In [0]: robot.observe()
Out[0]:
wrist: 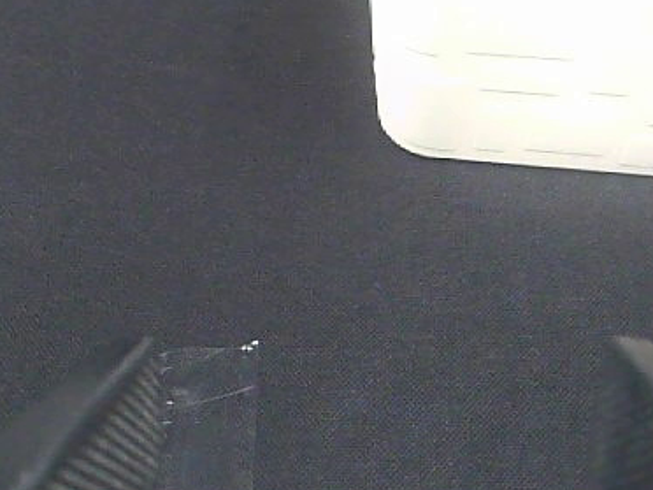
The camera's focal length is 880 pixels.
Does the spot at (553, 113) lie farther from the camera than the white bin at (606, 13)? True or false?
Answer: true
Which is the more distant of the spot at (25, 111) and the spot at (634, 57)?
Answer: the spot at (25, 111)
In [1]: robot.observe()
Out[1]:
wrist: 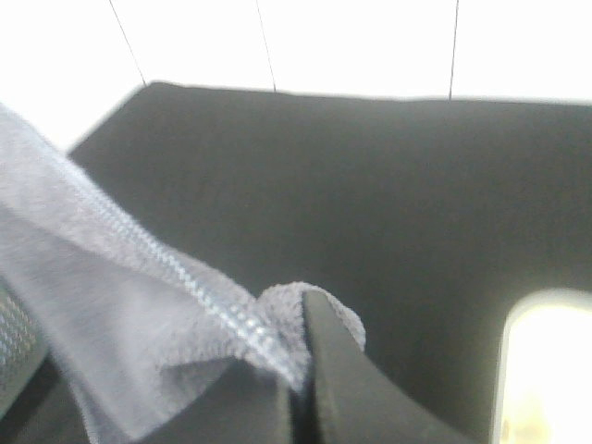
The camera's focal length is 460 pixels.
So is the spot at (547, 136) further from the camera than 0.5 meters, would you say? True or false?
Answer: true
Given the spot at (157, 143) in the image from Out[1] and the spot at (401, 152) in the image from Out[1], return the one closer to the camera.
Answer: the spot at (401, 152) in the image from Out[1]
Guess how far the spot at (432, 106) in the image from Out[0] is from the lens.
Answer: approximately 0.404 meters
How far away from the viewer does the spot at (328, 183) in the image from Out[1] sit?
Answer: approximately 0.786 meters
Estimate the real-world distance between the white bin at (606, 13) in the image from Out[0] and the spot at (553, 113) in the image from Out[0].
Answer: approximately 0.070 meters
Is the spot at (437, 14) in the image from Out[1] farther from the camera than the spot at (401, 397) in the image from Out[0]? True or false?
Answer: true
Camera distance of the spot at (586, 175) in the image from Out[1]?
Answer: approximately 0.711 meters
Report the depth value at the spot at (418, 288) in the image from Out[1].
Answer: approximately 0.617 meters
